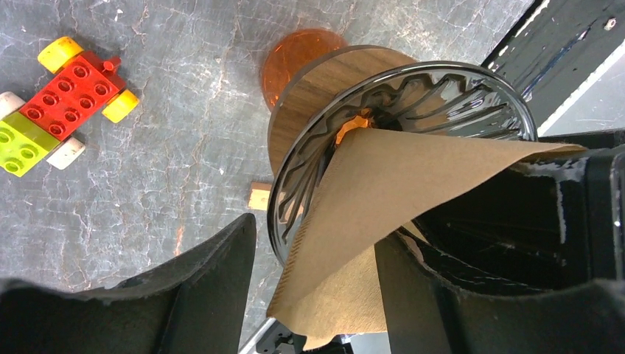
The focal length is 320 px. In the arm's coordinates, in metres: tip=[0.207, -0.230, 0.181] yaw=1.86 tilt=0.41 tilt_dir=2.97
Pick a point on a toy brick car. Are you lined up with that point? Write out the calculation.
Toy brick car: at (66, 96)
Where the gripper would land: (279, 109)
Offset right in the image ≈ -0.154 m
Offset up in the image ≈ 0.031 m
Image right, in the arm's axes = (cos(yaw), sin(yaw)) = (cos(1.86), sin(1.86)) = (-0.285, 0.958)
Image up, in the arm's axes = (-sin(yaw), cos(yaw)) = (-0.958, -0.285)
Move = offset right × image right + offset up × image up = -0.154 × (-0.285, 0.958) + 0.031 × (-0.958, -0.285) = (0.014, -0.156) m
New position = tip + move = (0.207, -0.230) + (0.014, -0.156) = (0.221, -0.386) m
Distance to move = √(0.014² + (-0.156)²) = 0.157 m
Lined up (within 0.02 m)? 0.157 ≥ 0.02, so no
